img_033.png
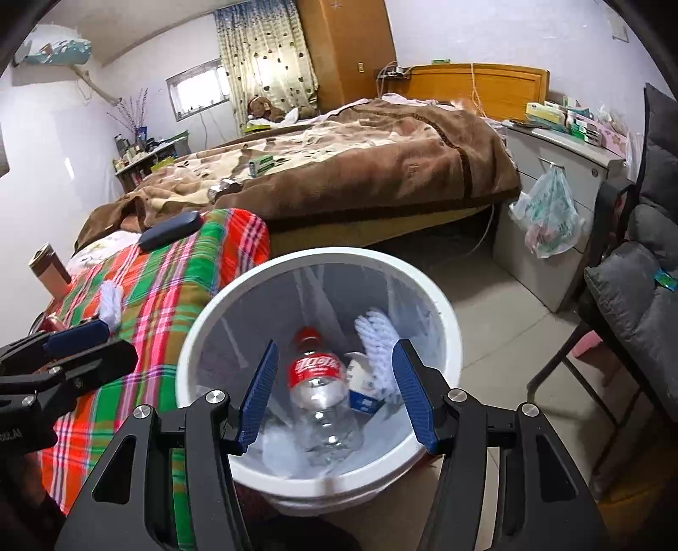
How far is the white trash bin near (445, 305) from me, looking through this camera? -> Approximately 19.8 centimeters.
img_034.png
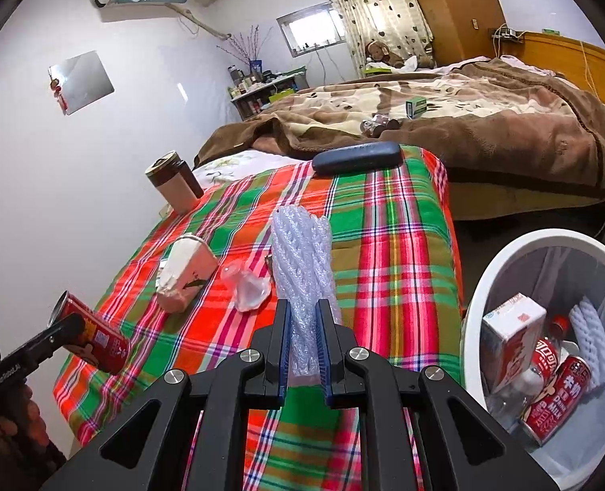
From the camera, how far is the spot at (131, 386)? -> 19.8 centimeters or so.
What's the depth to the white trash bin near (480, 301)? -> Around 14.9 centimeters.
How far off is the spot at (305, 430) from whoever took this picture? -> It's about 13.2 centimeters away.
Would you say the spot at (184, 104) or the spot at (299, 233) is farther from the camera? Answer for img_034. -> The spot at (184, 104) is farther.
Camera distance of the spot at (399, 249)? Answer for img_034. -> That's 21.9 centimeters.
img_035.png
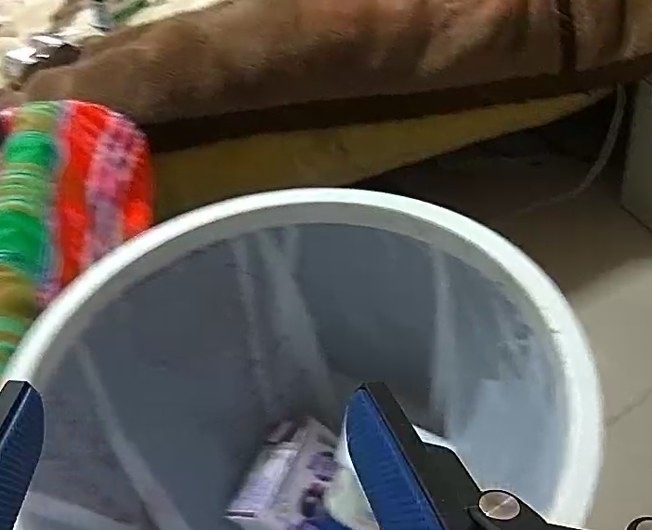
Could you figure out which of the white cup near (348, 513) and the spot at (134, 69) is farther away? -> The spot at (134, 69) is further.
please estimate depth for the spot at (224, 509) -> About 31.6 centimeters from the camera.
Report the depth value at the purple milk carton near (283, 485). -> Looks like 30.0 centimeters.
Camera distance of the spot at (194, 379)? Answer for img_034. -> Estimated at 6.6 centimeters.
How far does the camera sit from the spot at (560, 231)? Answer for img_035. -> Looks like 99.0 centimeters.
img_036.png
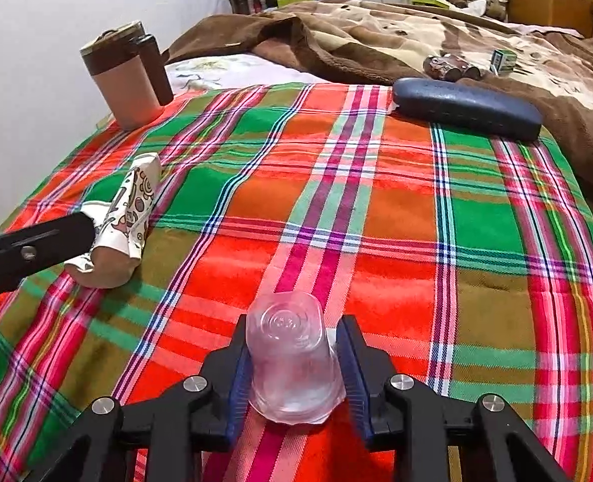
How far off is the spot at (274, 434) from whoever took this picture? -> It's roughly 10.4 centimeters from the lens.
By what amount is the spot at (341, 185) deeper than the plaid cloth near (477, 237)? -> The spot at (341, 185) is farther by 4.5 centimeters.
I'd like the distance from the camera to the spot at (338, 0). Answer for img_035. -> The spot at (338, 0) sits about 67.5 centimeters away.
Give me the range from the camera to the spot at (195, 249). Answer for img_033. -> I'd say 36.3 centimeters.
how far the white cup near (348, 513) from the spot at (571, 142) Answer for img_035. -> Just about 81.8 centimeters.
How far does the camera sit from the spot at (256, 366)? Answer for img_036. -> Approximately 10.3 centimeters.
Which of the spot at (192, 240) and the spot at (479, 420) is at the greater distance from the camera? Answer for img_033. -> That's the spot at (192, 240).
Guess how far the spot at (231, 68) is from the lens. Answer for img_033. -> Somewhere near 176.9 centimeters.
